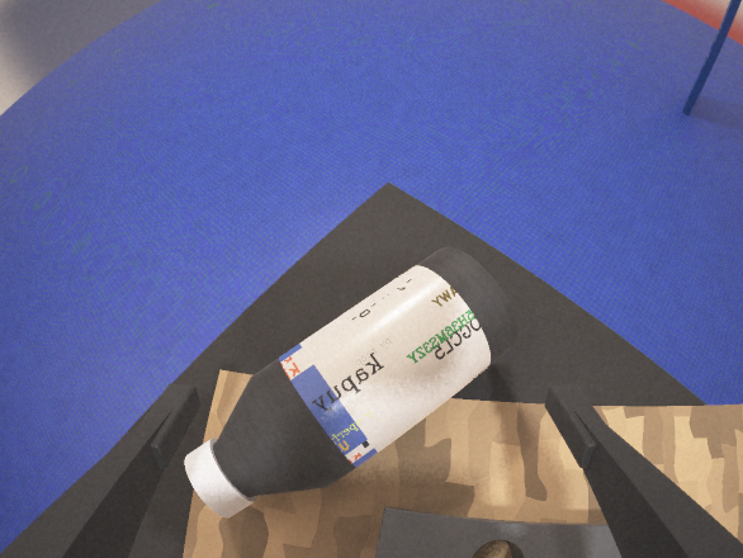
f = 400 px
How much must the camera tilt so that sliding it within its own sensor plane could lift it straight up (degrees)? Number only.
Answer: 59
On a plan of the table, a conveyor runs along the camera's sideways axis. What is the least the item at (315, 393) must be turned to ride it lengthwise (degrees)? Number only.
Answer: 36
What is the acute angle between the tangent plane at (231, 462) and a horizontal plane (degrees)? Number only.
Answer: 27
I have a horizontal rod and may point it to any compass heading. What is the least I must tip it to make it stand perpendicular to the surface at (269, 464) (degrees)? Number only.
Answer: 50
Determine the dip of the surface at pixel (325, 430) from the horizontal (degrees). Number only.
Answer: 31
